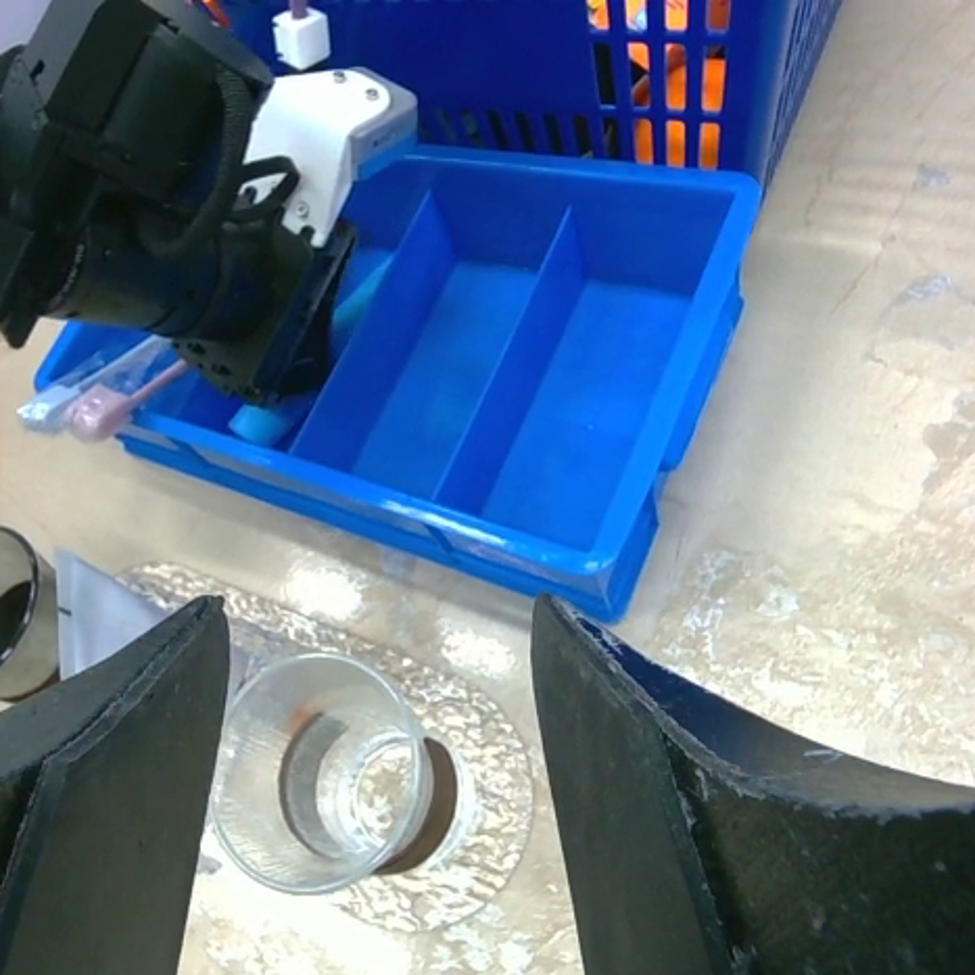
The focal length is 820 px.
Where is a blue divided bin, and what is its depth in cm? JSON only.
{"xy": [500, 422], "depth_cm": 41.0}
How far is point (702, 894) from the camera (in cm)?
6.9
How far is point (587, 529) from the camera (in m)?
0.403
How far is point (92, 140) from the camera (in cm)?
26.4
